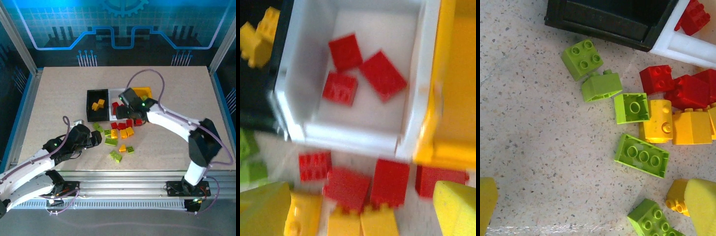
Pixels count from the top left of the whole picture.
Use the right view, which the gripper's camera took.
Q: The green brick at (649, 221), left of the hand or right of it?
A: Right
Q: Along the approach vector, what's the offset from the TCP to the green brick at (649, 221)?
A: 59 millimetres
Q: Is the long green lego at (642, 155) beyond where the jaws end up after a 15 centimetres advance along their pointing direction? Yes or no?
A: No
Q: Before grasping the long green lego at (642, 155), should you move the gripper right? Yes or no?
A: Yes
